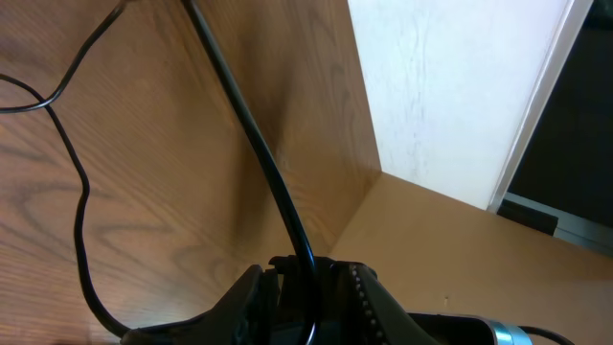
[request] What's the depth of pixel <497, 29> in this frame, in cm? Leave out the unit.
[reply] 49.3
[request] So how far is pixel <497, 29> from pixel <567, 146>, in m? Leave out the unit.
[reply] 0.688
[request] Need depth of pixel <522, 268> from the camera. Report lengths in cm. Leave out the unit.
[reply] 82.7
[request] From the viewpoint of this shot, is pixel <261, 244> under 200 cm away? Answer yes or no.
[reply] Yes.
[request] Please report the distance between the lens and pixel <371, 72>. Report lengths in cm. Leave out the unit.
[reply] 73.6
